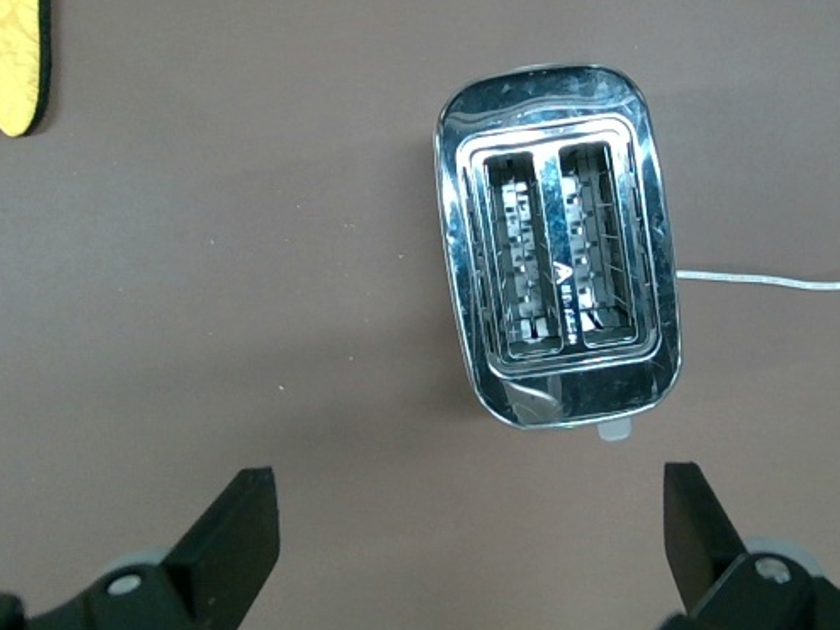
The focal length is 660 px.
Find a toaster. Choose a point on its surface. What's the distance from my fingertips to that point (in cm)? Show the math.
Where the fingertips would meet: pixel (471, 476), depth ≈ 16.4 cm
Toaster: pixel (559, 253), depth ≈ 44.9 cm
Ahead = object depth - fingertip depth = 44.9 - 16.4 = 28.5 cm
Right of the fingertips ≈ 4.1 cm
Down from the fingertips ≈ -4.8 cm
Total distance = √(ahead² + right² + down²) = √(28.5² + 4.1² + (-4.8)²) = 29.2 cm
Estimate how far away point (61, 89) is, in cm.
62.4
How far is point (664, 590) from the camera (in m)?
0.640
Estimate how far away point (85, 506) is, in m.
0.632
